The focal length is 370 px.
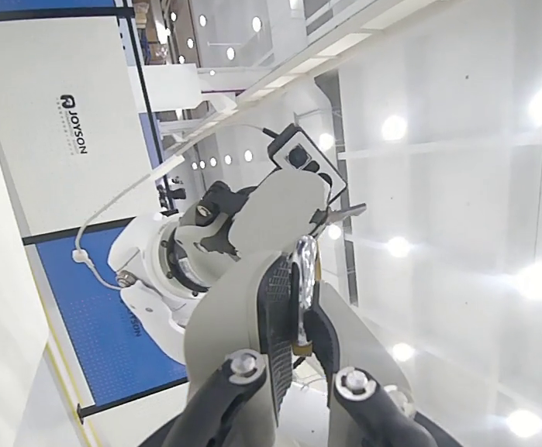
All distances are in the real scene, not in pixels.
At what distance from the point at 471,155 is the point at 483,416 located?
3855mm

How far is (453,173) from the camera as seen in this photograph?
4976 mm

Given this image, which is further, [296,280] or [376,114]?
[376,114]

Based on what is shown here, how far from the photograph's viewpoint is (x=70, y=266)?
2.916 metres

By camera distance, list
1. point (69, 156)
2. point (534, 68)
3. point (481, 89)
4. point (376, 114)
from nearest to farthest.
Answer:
point (69, 156)
point (534, 68)
point (481, 89)
point (376, 114)

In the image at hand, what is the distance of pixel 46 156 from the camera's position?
2.743 m

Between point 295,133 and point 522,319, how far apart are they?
549.6 cm

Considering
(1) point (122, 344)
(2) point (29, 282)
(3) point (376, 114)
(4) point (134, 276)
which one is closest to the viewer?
(4) point (134, 276)

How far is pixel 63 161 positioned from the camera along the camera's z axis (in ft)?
9.123

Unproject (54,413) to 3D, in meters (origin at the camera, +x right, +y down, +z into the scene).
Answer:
(-1.554, 1.336, 2.538)

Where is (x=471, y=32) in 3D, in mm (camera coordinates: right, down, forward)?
(2420, -2317, 4616)

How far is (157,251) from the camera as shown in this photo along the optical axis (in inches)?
12.67

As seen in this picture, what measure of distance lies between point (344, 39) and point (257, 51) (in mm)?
2400

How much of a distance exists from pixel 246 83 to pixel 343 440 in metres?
7.809

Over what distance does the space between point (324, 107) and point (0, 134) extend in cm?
534.2

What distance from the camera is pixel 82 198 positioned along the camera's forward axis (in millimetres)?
2853

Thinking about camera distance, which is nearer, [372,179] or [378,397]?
[378,397]

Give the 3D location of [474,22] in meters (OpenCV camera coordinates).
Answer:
(2.433, -2.426, 4.575)

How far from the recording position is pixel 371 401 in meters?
0.079

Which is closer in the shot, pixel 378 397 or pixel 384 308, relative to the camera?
pixel 378 397

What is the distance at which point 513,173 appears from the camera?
4332mm

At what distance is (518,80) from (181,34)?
6.236 m

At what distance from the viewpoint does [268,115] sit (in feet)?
25.810
